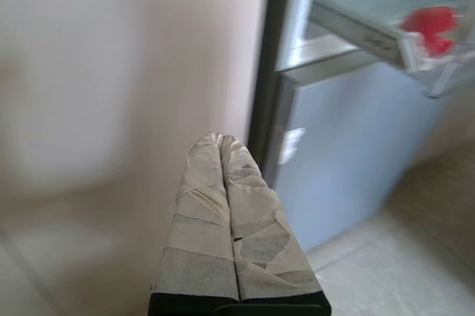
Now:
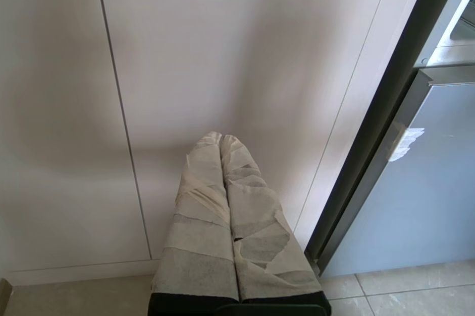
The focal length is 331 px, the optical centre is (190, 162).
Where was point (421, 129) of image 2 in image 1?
[301, 129]
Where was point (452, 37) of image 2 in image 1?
[301, 37]
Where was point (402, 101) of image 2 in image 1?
[275, 105]
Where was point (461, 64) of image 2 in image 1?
[314, 61]
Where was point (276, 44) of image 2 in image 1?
[131, 78]
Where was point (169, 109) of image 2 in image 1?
[27, 175]
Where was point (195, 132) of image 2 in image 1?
[69, 190]
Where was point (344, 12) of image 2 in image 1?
[194, 32]
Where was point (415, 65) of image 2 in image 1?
[276, 69]
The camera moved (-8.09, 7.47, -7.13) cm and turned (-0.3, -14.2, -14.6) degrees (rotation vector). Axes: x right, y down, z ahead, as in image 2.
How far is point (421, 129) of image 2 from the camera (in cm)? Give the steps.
In image 1: (301, 129)
Lens distortion: small
With the camera's turn undone = (301, 129) rotated by (0.3, 14.2, 14.6) degrees = (408, 167)
Disparity in y = 167 - 129 = 38 px
Pixels from centre = 167 - 162 = 5 px
Depth = (focal length * move down - pixels from centre * move ahead) / disparity = (331 * 7.47 - 5 * (-7.13)) / 38 = (2472.57 - (-35.65)) / 38 = 2508.22 / 38 = 66.0 cm
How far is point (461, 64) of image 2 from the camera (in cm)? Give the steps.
In image 1: (314, 61)
Lens distortion: small
With the camera's turn undone = (314, 61) rotated by (0.3, 14.2, 14.6) degrees = (446, 95)
Disparity in y = 95 - 64 = 31 px
Pixels from centre = 95 - 162 = -67 px
Depth = (focal length * move down - pixels from centre * move ahead) / disparity = (331 * 7.47 - (-67) * (-7.13)) / 31 = (2472.57 - 477.71) / 31 = 1994.86 / 31 = 64.4 cm
